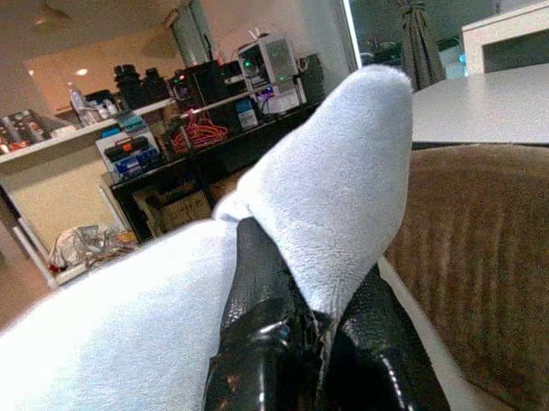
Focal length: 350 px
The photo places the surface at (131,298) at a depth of 0.092 m.
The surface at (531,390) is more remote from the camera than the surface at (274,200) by 0.429 m.
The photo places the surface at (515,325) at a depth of 0.497 m.
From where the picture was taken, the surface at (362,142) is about 0.072 m away.
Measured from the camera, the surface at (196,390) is 0.078 m away.
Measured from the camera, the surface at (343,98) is 0.075 m away.
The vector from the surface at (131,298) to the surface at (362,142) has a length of 0.071 m.
